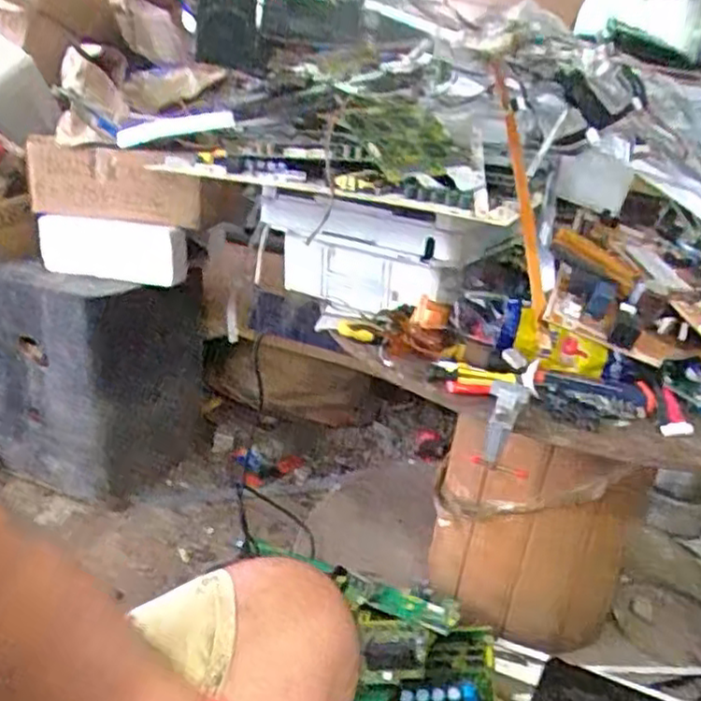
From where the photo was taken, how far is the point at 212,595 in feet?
1.477

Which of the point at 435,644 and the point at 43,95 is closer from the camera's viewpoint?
the point at 435,644

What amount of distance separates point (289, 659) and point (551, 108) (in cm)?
80.7

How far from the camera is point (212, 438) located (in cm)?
145.7

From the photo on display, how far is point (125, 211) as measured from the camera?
1.146m

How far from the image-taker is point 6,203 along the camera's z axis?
121.2 centimetres

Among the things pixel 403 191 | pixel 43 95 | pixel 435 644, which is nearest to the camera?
pixel 403 191

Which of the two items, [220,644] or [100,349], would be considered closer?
[220,644]

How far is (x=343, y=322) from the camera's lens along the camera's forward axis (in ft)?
2.658

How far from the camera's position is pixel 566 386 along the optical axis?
735mm

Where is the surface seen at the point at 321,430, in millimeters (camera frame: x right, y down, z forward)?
(-65, 182, 1574)

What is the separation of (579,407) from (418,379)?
168mm

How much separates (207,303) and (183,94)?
39.4cm

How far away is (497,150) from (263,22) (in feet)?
2.962

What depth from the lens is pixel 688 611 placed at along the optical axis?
3.733 ft

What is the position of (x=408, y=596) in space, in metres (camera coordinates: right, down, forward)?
(0.084, 0.354, 0.990)

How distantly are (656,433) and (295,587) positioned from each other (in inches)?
16.16

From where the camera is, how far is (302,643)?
0.417 metres

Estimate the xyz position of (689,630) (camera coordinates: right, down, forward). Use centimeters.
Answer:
(54.9, 45.3, 111.7)

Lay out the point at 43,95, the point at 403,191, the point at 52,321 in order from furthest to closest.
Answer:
the point at 43,95, the point at 52,321, the point at 403,191

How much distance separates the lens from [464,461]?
982 mm

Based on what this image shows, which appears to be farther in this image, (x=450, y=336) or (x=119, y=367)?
(x=119, y=367)

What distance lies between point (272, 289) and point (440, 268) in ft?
1.962
